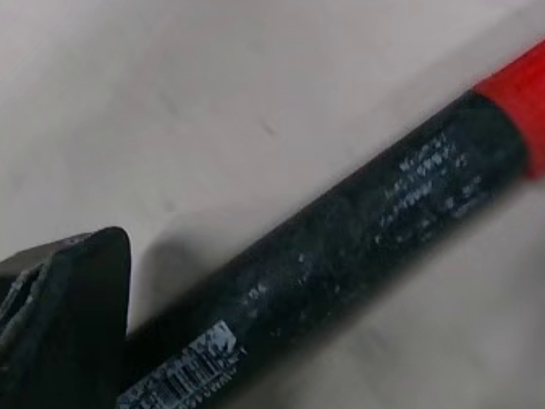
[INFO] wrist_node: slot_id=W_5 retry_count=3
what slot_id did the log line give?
The slot_id is W_5.
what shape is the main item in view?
It's a long, straight cylinder, like a rod or thick pen.
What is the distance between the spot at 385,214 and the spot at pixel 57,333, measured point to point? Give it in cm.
Taking depth into account, the spot at 385,214 and the spot at pixel 57,333 are 5 cm apart.
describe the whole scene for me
A black, rod-like item with a red end lies diagonally on a pale, slightly smudged surface. It has worn white print and a barcode on its side. A dark piece, probably part of the gripper, sticks in at the lower left.
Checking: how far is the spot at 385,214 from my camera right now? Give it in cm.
Measured from the camera, the spot at 385,214 is 10 cm away.
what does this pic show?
A close, slightly blurry view of a black cylindrical item with a red end and a barcode, on a pale surface.
